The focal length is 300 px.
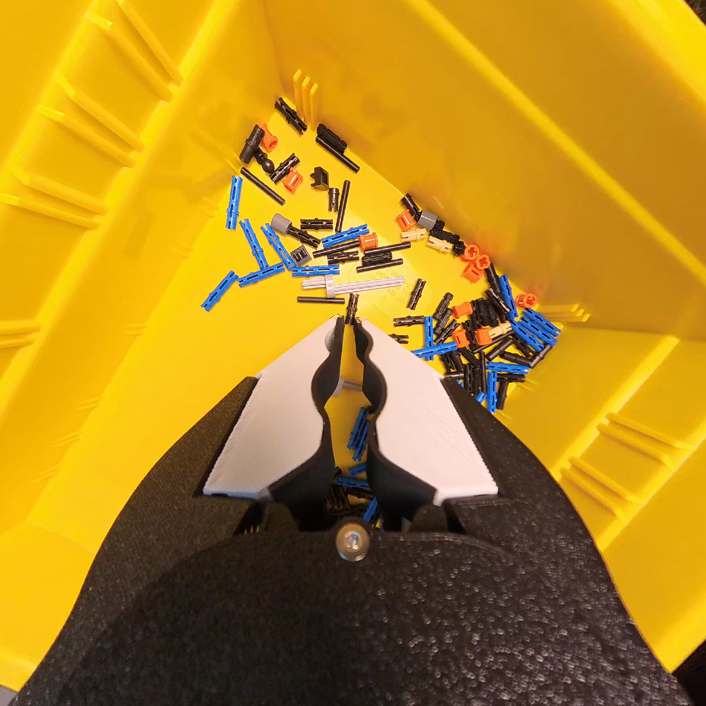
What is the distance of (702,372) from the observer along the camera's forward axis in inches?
4.06

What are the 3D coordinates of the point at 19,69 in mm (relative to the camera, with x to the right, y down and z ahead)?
(-70, -60, 62)

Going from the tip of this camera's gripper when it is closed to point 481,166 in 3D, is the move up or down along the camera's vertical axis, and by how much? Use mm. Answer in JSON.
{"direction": "up", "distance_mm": 49}

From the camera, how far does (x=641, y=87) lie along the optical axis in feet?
0.192

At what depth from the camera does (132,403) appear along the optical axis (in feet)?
0.520

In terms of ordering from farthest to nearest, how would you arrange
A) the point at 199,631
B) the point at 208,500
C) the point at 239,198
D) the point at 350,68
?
1. the point at 239,198
2. the point at 350,68
3. the point at 208,500
4. the point at 199,631

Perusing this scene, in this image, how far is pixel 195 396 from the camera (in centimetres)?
15.9

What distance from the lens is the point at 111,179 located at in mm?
93

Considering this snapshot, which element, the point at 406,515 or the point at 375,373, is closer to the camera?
the point at 406,515

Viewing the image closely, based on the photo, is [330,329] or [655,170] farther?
[330,329]

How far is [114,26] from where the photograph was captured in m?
0.069

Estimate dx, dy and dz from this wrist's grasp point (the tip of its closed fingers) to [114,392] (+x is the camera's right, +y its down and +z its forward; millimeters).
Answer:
(-127, 35, 4)

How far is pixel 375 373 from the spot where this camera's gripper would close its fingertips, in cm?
5.7

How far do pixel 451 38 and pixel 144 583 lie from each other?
0.132 meters

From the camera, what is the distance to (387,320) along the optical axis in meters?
0.156

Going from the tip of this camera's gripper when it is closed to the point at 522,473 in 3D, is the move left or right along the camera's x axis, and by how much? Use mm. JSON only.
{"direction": "right", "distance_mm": 39}

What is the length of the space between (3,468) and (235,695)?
0.162m

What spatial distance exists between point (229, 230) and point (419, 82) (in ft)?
0.329

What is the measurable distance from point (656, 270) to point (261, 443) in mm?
131

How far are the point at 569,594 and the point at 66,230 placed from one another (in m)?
0.152

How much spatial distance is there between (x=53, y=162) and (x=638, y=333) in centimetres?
21.1

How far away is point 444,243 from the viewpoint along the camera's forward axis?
147 mm

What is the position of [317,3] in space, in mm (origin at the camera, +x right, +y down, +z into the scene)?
(-10, -101, 86)

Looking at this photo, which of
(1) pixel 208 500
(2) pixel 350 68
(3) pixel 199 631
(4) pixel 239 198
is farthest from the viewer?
(4) pixel 239 198

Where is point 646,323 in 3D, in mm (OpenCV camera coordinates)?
(118, -12, 119)

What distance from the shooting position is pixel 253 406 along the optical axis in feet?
0.281
